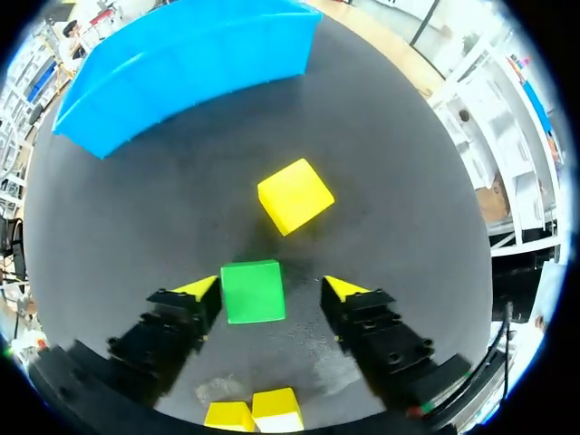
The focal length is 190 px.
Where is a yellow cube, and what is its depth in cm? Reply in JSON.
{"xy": [294, 194], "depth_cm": 9.4}
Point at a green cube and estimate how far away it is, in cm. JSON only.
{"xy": [252, 289], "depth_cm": 8.5}
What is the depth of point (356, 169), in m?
0.127
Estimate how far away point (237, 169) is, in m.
0.124
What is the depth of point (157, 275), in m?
0.108
